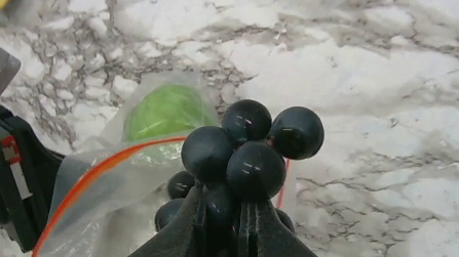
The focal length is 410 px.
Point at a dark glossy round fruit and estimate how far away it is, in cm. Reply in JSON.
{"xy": [257, 168], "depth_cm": 12.8}
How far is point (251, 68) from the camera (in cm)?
38.5
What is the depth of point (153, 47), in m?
0.43
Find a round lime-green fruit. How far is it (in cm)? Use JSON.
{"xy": [171, 109], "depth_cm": 31.8}
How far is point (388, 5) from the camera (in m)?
0.37
